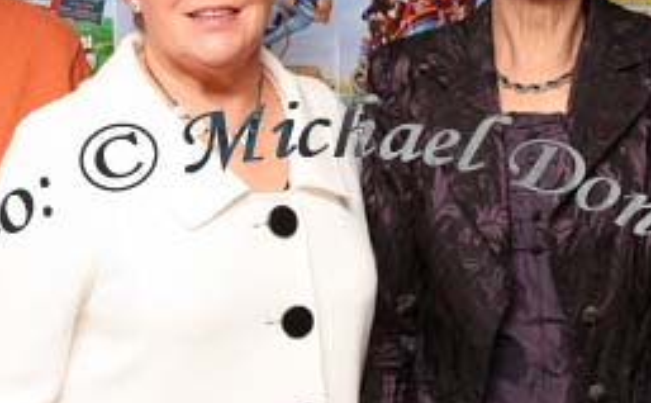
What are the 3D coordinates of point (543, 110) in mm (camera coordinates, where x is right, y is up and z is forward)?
(294, 123, 1696)

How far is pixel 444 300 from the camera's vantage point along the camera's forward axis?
1655mm

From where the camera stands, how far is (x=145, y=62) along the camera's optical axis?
1.54 meters

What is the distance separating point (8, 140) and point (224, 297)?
389 mm

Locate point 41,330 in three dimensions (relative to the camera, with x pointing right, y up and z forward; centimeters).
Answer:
(-30, -14, 137)

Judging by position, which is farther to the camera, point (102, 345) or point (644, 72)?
point (644, 72)

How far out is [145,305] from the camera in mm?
1386

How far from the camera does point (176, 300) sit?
4.56 ft

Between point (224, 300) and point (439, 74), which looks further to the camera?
point (439, 74)

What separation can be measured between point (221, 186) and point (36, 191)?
20 centimetres

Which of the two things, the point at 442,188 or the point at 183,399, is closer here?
the point at 183,399

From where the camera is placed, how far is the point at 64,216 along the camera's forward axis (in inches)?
54.8

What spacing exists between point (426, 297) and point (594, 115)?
327 millimetres

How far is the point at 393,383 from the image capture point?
1.69 metres

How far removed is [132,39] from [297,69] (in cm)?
53

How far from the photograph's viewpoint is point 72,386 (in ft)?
4.62

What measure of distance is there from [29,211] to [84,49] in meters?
0.58

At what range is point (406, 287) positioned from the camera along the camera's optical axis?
1686 mm

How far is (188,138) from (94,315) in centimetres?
23

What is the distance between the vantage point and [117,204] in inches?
55.2

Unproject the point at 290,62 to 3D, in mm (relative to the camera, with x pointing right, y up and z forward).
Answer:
(-57, 226, 2047)
